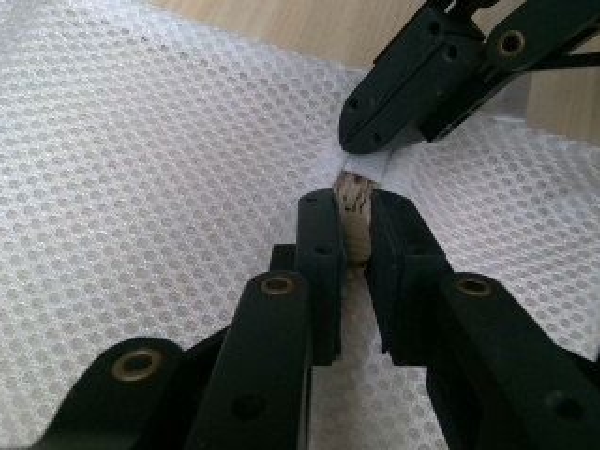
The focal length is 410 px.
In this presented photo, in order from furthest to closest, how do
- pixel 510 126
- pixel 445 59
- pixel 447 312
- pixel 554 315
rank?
pixel 510 126, pixel 554 315, pixel 445 59, pixel 447 312

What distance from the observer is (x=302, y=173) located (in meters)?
0.124

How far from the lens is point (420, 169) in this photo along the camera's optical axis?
125 millimetres

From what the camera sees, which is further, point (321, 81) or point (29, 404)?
point (321, 81)

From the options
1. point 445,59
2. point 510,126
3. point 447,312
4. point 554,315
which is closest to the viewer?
point 447,312

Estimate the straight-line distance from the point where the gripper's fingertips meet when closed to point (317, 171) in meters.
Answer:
0.028

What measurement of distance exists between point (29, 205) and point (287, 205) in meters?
0.072

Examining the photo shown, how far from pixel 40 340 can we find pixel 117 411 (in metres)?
0.074

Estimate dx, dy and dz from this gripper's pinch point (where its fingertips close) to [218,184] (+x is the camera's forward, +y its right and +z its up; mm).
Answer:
(9, -40, 19)

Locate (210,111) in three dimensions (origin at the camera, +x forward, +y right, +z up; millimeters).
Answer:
(129, -28, 36)

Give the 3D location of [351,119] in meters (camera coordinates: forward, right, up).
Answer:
(0.110, 0.014, 0.029)

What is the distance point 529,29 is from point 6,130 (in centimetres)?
13.9

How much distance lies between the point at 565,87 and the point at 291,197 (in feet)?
0.356

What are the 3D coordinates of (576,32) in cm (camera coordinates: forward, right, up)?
(7.2, 5.1, 3.6)

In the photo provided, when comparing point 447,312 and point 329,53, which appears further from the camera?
point 329,53

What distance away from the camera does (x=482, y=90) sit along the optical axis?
89mm

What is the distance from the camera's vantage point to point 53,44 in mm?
132

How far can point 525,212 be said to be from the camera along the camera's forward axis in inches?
4.77

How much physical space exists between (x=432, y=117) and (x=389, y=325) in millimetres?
56

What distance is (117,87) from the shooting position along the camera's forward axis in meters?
0.130

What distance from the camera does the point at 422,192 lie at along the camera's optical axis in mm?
122

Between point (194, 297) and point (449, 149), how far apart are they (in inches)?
3.54

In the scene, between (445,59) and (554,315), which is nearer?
(445,59)

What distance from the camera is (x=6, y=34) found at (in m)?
0.133

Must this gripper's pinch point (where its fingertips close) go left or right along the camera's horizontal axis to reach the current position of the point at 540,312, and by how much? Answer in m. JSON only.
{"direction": "right", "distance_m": 0.050}

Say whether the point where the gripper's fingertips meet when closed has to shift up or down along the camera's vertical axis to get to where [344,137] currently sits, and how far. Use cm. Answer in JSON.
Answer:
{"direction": "up", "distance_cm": 3.2}

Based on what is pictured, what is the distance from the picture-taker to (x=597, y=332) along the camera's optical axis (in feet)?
0.367
